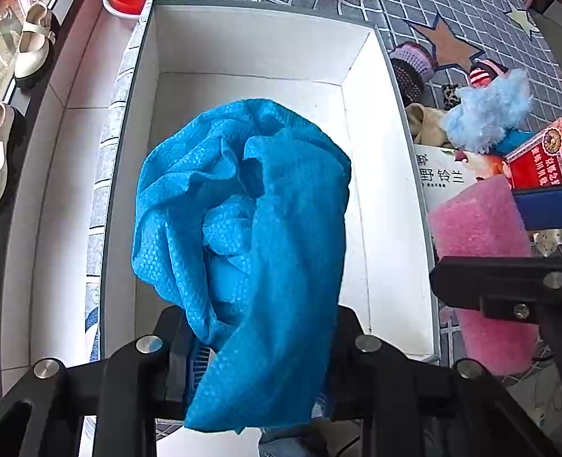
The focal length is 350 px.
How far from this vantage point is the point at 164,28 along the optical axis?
0.253m

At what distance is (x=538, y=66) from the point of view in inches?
19.11

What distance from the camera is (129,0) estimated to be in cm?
77.7

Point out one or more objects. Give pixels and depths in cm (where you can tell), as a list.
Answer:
- block (479,235): 10.2 cm
- white box (395,156): 25.2 cm
- crumpled blue mesh cloth (248,235)

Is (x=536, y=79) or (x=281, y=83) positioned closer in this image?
(x=281, y=83)

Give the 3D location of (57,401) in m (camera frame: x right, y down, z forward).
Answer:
(-0.046, 0.039, 0.056)

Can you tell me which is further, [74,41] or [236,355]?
[74,41]

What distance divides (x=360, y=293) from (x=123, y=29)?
1.118 meters

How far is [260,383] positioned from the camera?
6.6 centimetres

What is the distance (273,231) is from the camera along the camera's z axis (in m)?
0.079

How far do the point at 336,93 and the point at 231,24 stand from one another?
13.8cm

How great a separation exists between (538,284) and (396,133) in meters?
0.197

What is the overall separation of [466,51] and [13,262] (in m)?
0.971

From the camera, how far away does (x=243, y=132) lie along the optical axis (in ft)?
0.314

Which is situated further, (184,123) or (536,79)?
(536,79)

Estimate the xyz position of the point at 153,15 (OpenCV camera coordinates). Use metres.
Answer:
(-0.101, -0.170, 0.226)

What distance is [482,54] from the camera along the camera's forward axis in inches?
17.42

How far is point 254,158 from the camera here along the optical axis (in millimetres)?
91
